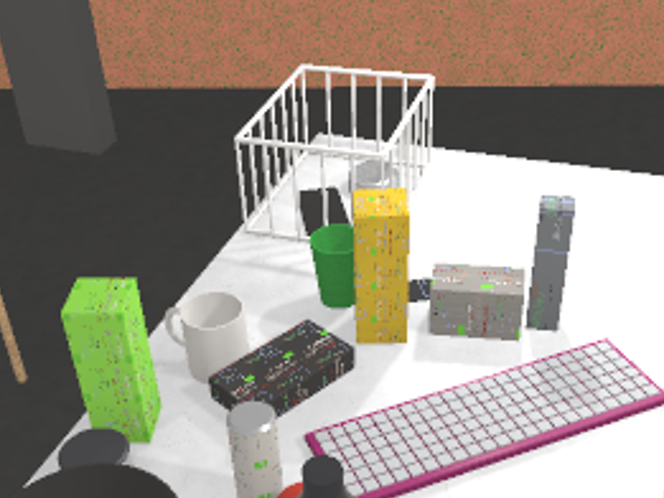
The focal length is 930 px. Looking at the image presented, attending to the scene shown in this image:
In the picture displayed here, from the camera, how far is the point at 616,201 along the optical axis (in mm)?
1568

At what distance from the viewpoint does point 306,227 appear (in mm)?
1524

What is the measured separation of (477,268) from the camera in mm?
1284

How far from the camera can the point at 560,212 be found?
1.185m

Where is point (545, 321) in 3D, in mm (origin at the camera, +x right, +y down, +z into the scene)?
(291, 101, 1277)

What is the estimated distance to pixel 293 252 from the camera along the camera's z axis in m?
1.476

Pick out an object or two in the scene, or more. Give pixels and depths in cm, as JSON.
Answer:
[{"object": "mug", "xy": [209, 344], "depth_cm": 117.5}, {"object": "box", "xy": [286, 369], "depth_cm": 117.9}]

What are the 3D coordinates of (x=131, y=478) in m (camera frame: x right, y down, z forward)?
(-0.210, 0.240, 0.941)

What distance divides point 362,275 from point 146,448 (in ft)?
1.158

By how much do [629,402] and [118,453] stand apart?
61.9 cm

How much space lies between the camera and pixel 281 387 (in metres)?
1.150

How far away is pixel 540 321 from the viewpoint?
127.9 centimetres

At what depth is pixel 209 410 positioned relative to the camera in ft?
3.841
